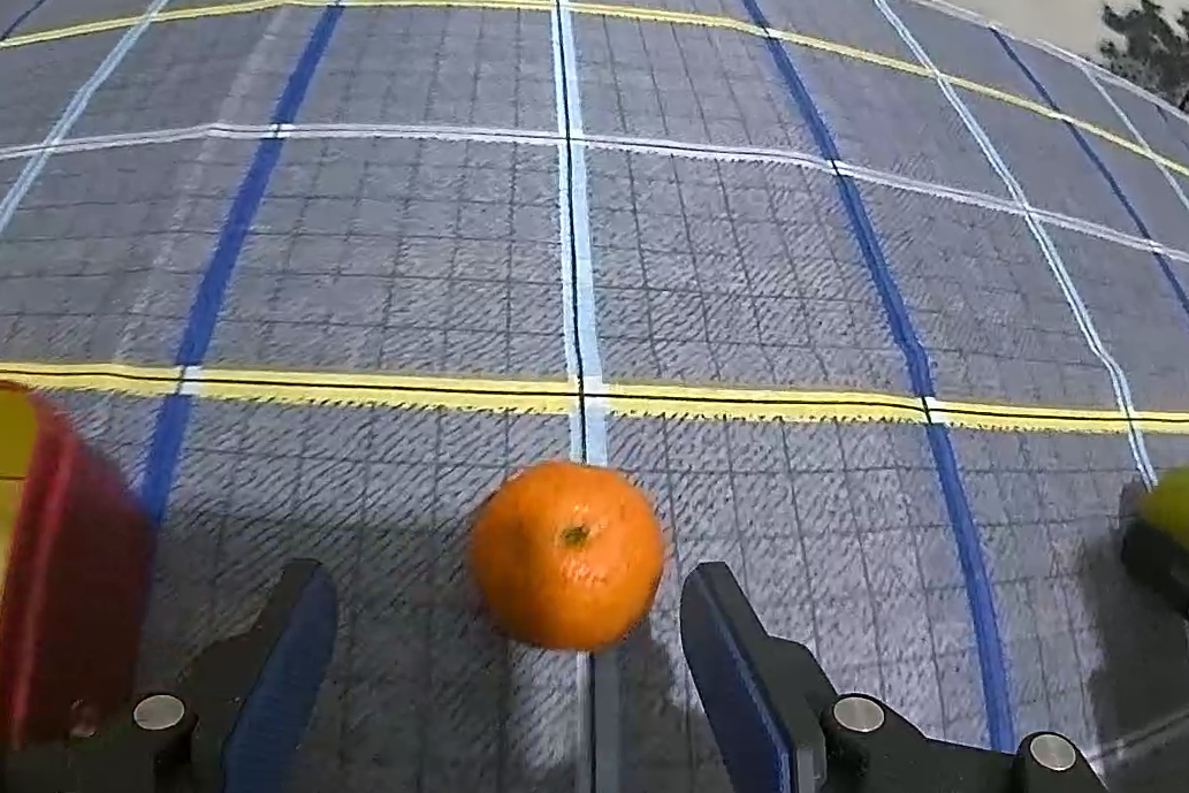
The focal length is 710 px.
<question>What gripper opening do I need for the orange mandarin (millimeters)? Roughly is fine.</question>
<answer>I'd put it at 38 mm.</answer>
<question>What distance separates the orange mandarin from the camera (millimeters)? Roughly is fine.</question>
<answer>Its depth is about 124 mm.</answer>
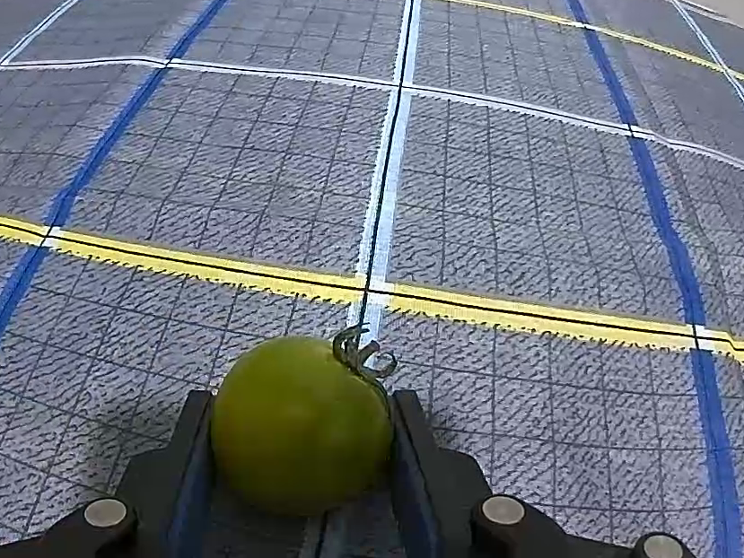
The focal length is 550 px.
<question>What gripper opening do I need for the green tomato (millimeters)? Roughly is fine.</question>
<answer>I'd put it at 35 mm.</answer>
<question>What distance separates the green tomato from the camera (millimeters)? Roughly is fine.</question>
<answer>Its depth is about 96 mm.</answer>
